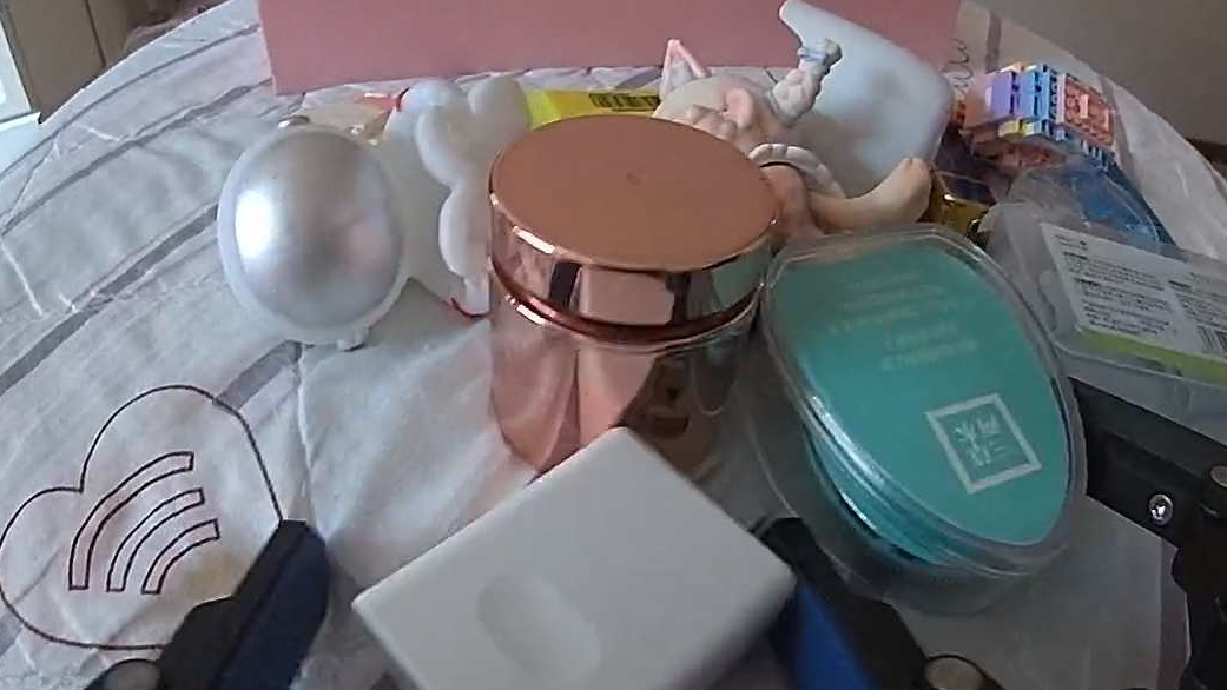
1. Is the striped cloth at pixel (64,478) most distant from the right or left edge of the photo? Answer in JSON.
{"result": "right"}
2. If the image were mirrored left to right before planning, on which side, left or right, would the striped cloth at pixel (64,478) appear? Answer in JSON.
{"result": "right"}
